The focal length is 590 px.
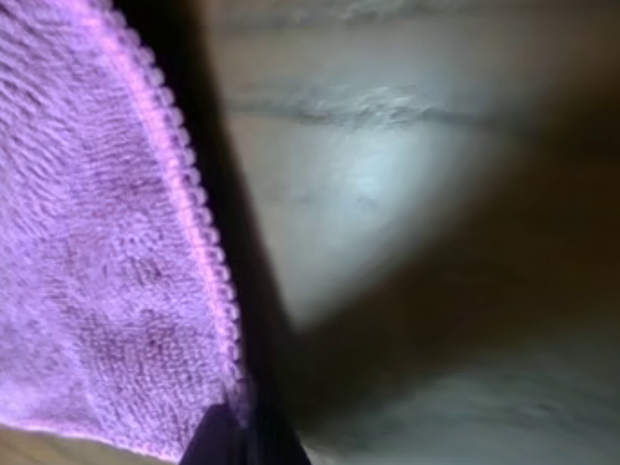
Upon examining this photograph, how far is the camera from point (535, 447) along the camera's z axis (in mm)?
76

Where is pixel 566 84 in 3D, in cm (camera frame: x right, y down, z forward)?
(2.3, -1.3, 5.5)

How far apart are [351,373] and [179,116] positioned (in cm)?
4.3

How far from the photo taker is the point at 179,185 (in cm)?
8.1

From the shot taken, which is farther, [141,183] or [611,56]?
[141,183]

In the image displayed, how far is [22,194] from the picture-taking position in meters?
0.101

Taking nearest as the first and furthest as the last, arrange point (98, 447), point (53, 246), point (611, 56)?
point (611, 56)
point (53, 246)
point (98, 447)

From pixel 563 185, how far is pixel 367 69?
0.073 ft

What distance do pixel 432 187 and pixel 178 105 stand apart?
0.034 metres

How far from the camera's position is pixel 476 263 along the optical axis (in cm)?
6.7

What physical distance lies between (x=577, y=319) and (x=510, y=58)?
28mm

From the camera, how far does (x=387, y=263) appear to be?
73 mm

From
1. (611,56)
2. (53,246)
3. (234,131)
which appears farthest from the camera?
(53,246)

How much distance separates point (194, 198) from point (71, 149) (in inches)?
1.00

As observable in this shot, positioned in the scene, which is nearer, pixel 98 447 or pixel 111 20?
pixel 111 20

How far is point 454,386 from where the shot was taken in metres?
0.077

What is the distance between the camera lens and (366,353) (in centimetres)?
8.1

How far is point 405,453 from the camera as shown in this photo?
0.087 m

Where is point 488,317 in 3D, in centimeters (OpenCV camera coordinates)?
(2.0, 1.0, 7.0)

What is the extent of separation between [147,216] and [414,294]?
0.043 meters

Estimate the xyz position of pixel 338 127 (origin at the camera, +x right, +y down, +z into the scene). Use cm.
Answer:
(0.3, -1.2, 6.7)

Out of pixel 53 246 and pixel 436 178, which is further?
pixel 53 246

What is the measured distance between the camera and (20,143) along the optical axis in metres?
0.095
